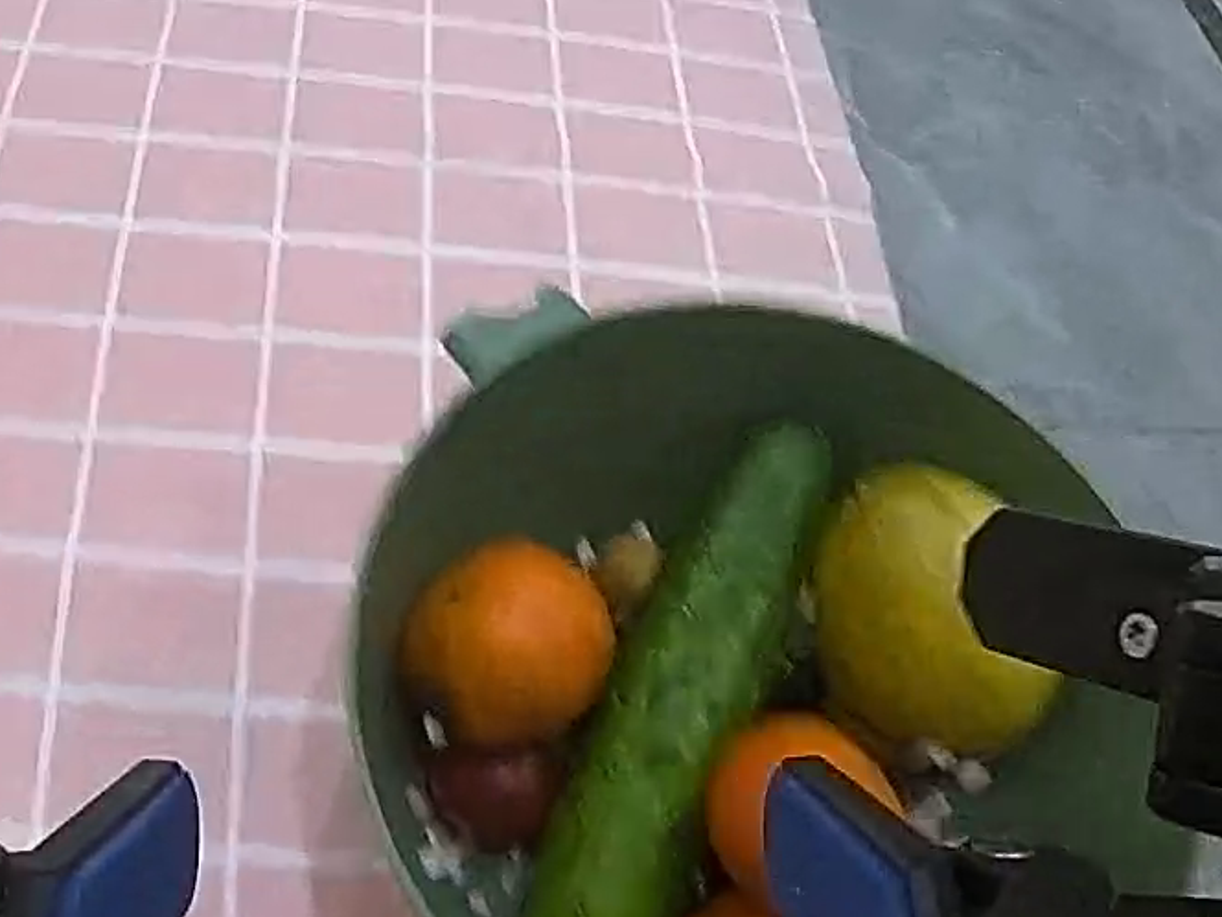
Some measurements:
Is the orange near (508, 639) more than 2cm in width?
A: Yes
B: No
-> A
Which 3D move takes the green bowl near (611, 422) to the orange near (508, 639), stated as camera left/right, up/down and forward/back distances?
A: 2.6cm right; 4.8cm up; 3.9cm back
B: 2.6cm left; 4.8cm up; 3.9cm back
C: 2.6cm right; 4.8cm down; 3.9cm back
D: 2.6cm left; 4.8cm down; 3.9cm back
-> D
